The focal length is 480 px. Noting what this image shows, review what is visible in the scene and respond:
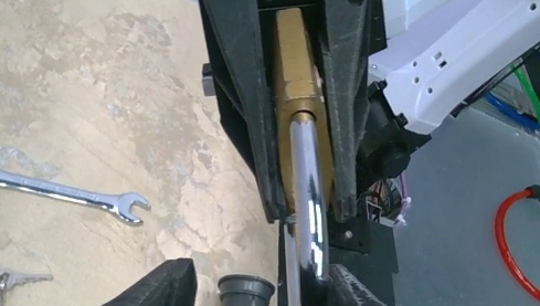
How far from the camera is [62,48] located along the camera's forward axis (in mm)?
545

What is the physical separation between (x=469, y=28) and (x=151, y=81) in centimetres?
35.3

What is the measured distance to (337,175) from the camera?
16.9cm

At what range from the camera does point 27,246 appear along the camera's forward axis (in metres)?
0.40

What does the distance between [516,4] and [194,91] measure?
0.36m

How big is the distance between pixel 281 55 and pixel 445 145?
26.92 inches

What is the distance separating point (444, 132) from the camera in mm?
817

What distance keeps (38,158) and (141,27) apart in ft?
0.81

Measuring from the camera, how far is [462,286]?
0.61 m

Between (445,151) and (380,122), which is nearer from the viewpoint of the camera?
(380,122)

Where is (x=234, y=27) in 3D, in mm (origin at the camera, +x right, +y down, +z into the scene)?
(-13, -46, 181)

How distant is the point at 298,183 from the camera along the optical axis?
147 millimetres

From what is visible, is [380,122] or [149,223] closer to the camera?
[149,223]

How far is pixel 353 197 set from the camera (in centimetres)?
17.1

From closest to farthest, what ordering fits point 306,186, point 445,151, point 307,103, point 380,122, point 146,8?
point 306,186
point 307,103
point 380,122
point 146,8
point 445,151

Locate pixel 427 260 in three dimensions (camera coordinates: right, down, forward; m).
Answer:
(0.207, 0.141, 0.612)

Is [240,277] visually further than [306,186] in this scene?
Yes

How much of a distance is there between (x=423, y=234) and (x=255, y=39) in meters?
0.53

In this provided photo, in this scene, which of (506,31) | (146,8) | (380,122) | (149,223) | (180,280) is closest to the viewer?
(180,280)

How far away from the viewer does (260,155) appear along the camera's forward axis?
17.8 cm

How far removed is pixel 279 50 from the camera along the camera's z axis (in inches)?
6.98

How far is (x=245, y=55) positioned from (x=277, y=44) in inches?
0.51

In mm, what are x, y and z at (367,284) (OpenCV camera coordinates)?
(112, 152, 538)
